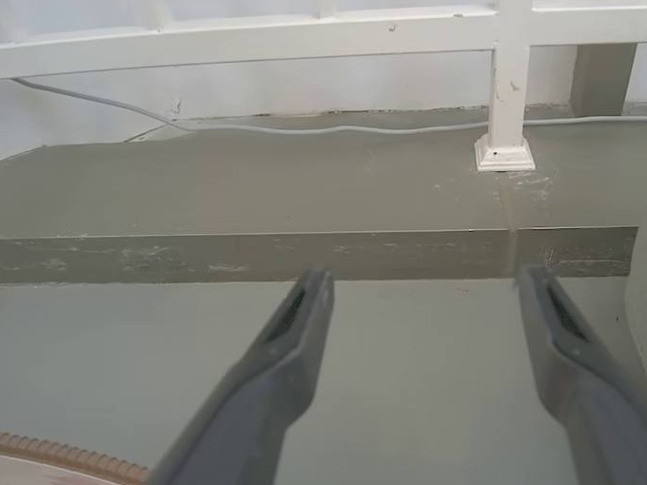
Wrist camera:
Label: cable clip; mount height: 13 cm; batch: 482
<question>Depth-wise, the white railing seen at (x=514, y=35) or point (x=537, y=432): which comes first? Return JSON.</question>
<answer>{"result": "point (x=537, y=432)"}</answer>
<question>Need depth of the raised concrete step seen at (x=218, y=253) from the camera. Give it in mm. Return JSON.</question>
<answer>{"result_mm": 565}</answer>
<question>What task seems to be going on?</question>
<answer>Unclear; the open gripper holds nothing.</answer>
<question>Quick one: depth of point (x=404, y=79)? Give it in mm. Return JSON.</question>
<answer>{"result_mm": 763}</answer>
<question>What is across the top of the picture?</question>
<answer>It is a white railing.</answer>
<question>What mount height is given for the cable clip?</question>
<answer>13 cm</answer>
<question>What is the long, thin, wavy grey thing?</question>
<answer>It looks like a cable.</answer>
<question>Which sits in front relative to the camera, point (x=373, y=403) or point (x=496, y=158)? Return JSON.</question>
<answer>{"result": "point (x=373, y=403)"}</answer>
